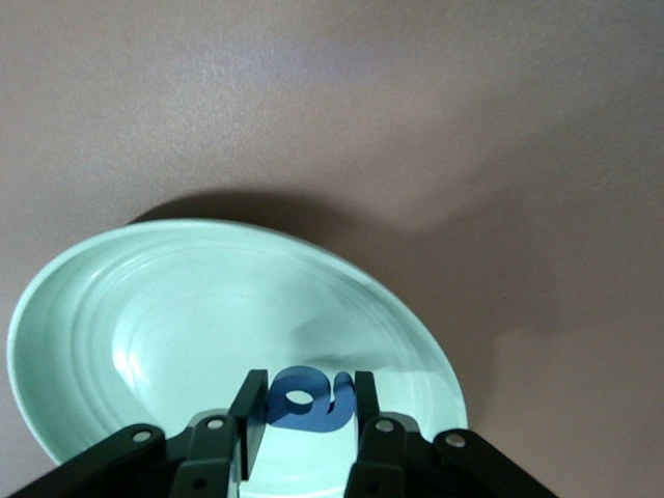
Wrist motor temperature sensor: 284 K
1. Depth ordering question: point <212, 340> in front of point <451, 416> relative to the camera?
no
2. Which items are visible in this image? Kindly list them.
Pale green plate, blue letter-like piece, black gripper fingers, plain surface
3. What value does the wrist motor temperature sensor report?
284 K
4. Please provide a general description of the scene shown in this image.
A black two-fingered gripper extends into view from the bottom of the image, with a blue, curved, letter-like piece between its fingertips. Behind it is a pale green, round dish with a smooth, shiny surface. The dish rests on a plain, brownish-grey surface, across which dark shadows fall.
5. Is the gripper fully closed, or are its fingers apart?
The fingers are apart.
6. If I'm looking through this camera, how far away is the green plate located at <92, 311>?
It's roughly 0.181 m from the lens.
